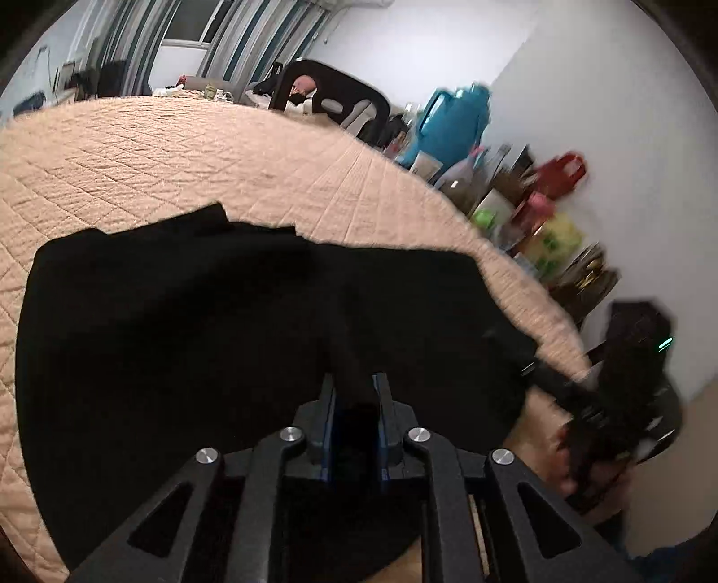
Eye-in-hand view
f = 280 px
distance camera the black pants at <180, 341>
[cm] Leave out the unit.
11
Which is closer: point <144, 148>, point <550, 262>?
point <144, 148>
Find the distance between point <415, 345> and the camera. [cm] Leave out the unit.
18
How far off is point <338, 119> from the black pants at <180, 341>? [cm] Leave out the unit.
83
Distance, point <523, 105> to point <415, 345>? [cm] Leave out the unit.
99
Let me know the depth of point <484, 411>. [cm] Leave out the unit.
17
